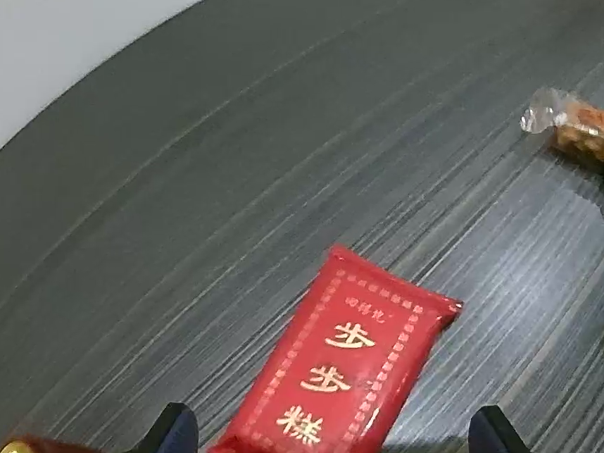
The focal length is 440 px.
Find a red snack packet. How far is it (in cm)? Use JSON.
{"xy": [315, 418], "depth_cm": 15.8}
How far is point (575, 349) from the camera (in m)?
0.173
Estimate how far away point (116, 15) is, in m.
0.276
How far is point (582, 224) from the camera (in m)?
0.198
